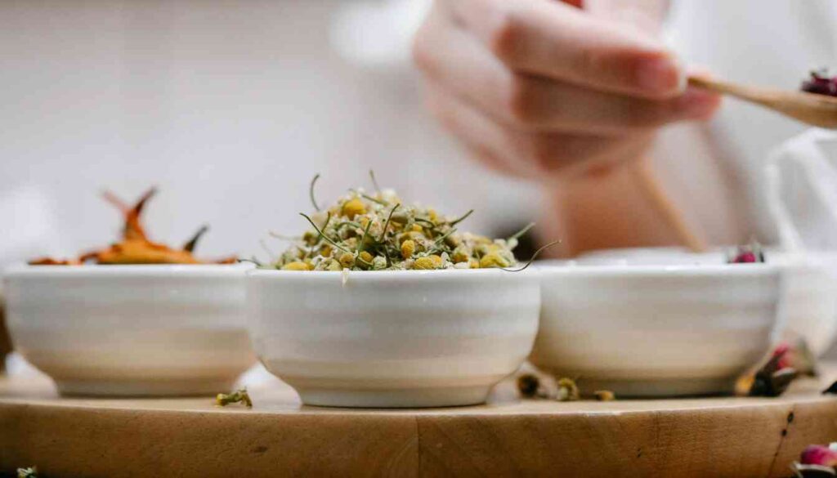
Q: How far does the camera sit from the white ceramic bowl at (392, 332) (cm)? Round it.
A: 50
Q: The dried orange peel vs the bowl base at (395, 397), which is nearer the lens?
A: bowl base
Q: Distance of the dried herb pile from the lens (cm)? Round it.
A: 54
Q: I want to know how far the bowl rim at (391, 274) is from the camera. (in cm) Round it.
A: 50
